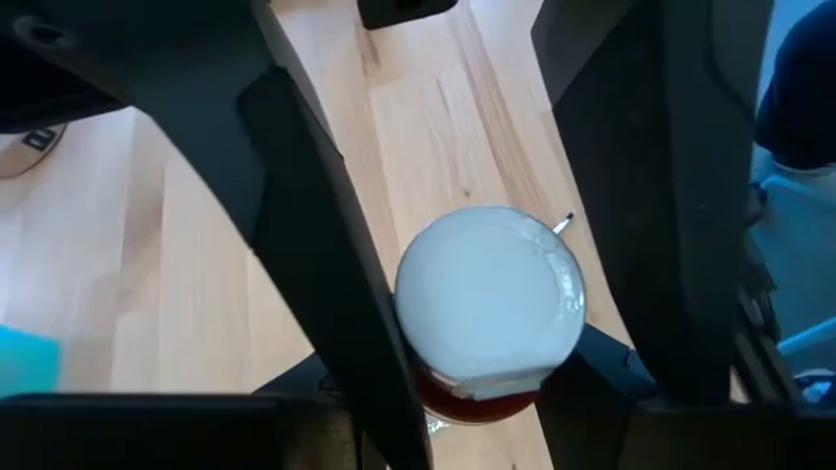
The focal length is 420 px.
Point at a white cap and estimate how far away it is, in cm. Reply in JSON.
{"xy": [489, 285], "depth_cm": 6.0}
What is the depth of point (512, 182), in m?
0.350
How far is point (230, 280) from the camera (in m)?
0.387
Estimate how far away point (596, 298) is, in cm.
29.8
